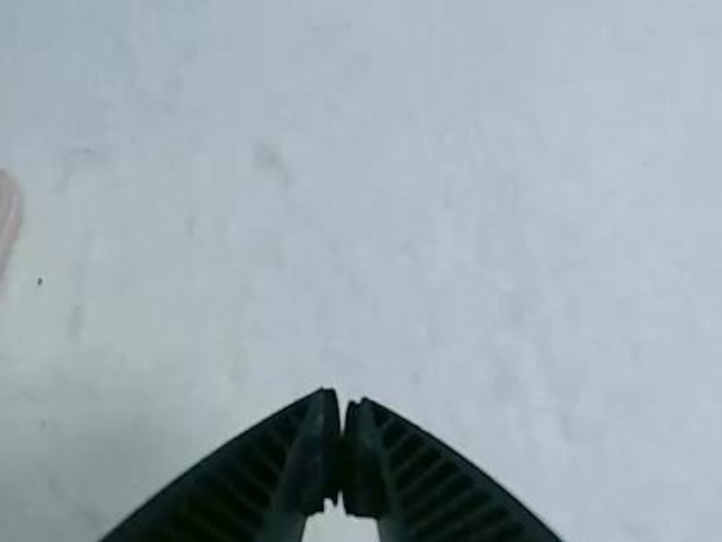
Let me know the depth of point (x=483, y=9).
About 0.285 m.
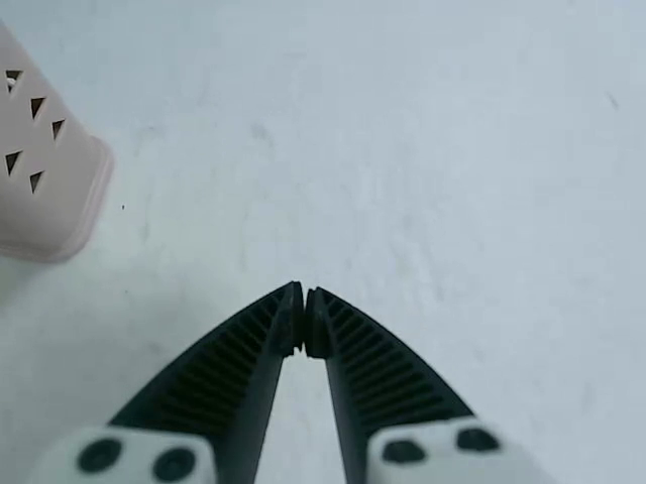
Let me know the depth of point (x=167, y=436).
About 0.076 m.
